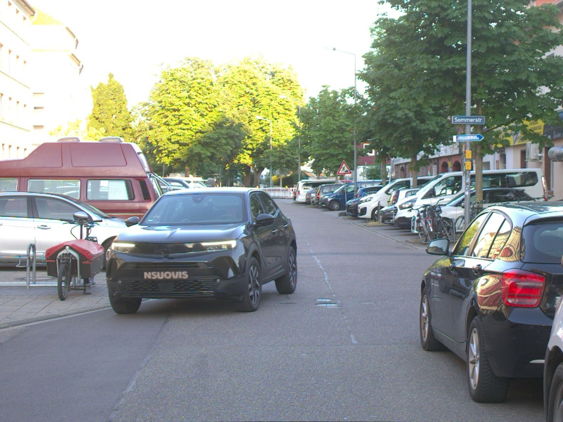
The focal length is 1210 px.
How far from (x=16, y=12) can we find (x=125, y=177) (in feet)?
175

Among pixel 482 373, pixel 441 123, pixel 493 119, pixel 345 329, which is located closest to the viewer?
pixel 482 373

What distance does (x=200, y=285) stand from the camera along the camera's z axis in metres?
14.2

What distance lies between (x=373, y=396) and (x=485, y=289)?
1350 mm

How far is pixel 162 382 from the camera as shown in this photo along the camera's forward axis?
31.1 feet

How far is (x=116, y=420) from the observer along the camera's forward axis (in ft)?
26.4

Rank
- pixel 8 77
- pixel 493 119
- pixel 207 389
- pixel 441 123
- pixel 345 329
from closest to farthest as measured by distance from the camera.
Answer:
pixel 207 389
pixel 345 329
pixel 493 119
pixel 441 123
pixel 8 77

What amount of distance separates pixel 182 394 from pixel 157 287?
5.50 meters

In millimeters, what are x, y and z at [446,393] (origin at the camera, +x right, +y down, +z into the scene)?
(1252, 1376, 9125)

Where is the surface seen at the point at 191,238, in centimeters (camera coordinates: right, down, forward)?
(-107, 32, 1438)

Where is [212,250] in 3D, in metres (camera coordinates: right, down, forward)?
(-0.82, 0.47, 14.28)

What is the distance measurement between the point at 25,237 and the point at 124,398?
13559 millimetres

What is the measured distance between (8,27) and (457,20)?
4488cm

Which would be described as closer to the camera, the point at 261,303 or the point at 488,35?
the point at 261,303

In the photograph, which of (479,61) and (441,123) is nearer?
(479,61)

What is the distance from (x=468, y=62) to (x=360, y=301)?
16902mm

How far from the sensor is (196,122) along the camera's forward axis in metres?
79.6

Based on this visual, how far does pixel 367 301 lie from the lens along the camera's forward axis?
16.2 m

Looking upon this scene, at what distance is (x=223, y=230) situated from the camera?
1465 cm

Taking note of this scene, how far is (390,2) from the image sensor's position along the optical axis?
34508mm

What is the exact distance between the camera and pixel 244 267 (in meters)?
14.3

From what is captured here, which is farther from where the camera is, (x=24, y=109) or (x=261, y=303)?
(x=24, y=109)

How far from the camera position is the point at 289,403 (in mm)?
8679
